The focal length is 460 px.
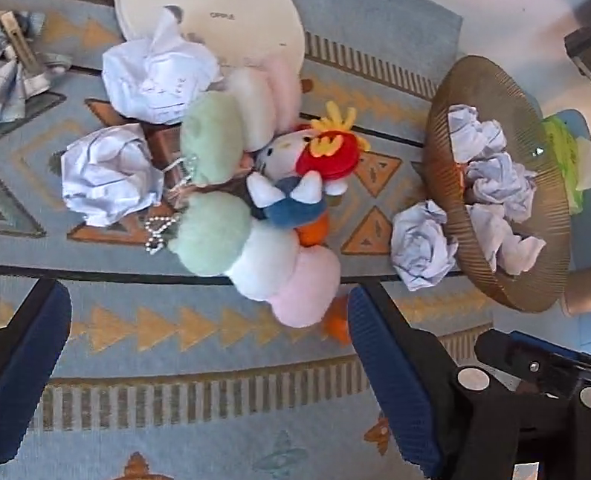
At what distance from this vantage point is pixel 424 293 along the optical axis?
401 millimetres

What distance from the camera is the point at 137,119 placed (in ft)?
0.847

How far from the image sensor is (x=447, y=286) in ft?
1.395

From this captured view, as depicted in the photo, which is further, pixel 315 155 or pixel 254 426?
pixel 254 426

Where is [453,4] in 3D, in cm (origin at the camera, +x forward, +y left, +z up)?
(46.3, -19.8, 26.2)

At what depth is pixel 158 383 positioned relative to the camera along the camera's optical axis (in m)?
0.246

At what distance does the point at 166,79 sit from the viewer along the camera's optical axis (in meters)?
0.225

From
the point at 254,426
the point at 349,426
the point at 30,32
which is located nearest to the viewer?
the point at 30,32

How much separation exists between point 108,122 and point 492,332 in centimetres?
25.3

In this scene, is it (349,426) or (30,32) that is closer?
(30,32)

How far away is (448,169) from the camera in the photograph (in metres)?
0.348

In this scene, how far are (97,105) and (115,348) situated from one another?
146mm

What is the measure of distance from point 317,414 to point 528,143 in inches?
15.96

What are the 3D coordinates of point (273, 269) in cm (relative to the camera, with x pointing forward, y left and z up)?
(27.3, 1.3, -1.8)

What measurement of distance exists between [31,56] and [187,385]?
0.213 metres

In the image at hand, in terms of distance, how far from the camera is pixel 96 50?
0.254 m

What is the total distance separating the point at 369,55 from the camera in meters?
0.424

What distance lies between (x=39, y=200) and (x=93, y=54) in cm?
10.5

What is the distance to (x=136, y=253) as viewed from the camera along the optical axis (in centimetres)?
25.2

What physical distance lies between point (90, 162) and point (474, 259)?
0.295 m

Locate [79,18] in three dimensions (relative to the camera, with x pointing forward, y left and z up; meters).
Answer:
(0.249, 0.139, 0.144)

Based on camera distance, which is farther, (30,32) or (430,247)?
(430,247)

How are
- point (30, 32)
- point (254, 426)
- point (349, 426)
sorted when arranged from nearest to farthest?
point (30, 32)
point (254, 426)
point (349, 426)
